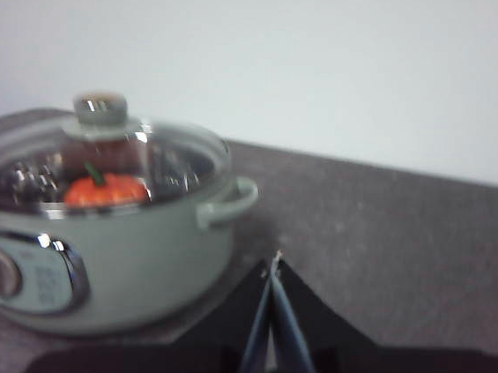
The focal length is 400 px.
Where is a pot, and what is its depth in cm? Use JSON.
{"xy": [112, 206], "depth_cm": 29.4}
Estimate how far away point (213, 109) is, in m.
0.877
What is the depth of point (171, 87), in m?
0.886
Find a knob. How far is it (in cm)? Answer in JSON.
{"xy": [3, 276], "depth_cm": 29.3}
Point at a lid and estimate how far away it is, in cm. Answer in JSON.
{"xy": [44, 177], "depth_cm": 43.9}
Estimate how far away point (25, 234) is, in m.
0.285
